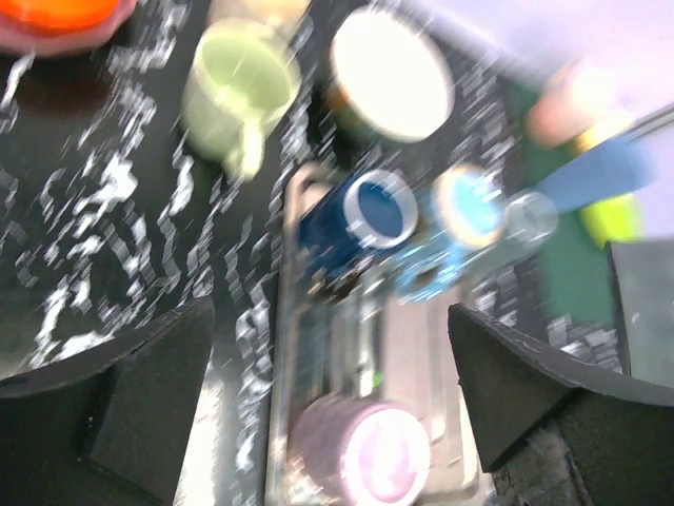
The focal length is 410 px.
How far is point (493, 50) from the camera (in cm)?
70.3
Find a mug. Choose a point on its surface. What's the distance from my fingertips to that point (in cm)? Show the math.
Where the fingertips would meet: pixel (333, 310), depth ≈ 14.9 cm
Mug: pixel (244, 79), depth ≈ 38.5 cm
Forward = object depth - fingertip depth = 38.5 - 14.9 = 23.6 cm
Right of the fingertips ≈ -8.6 cm
Down from the fingertips ≈ -18.6 cm
Straight-line distance = √(forward² + right² + down²) = √(23.6² + (-8.6)² + (-18.6)²) = 31.3 cm
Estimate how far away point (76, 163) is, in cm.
33.5
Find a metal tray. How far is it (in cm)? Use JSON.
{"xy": [363, 345], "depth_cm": 42.0}
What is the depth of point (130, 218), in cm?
34.5
